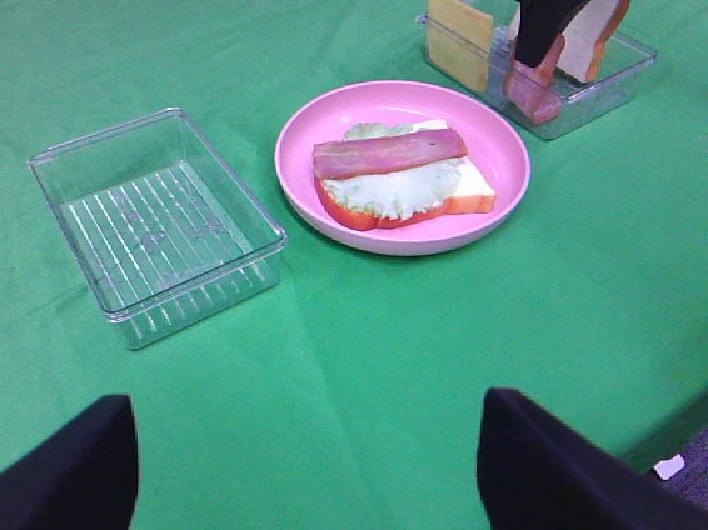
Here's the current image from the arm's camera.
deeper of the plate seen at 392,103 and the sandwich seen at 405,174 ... the plate
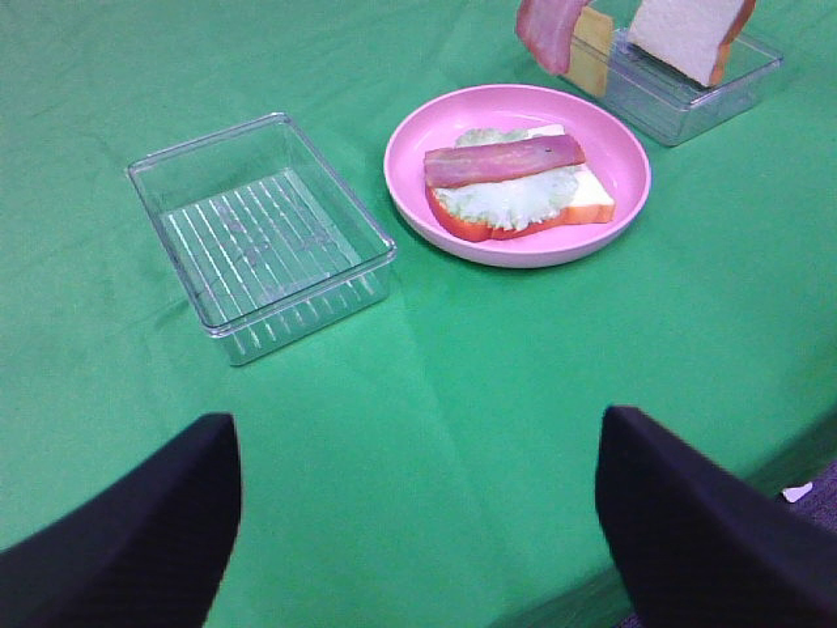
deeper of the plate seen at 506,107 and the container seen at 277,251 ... the plate
